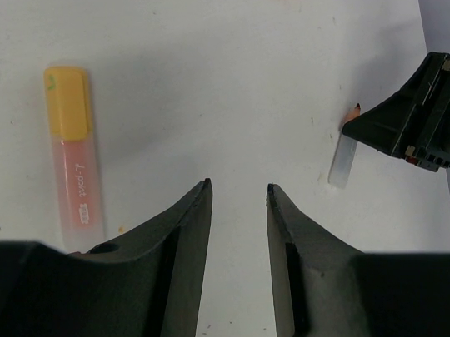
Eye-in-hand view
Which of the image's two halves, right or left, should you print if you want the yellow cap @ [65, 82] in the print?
Left.
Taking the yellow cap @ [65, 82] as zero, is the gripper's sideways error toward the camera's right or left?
Right.
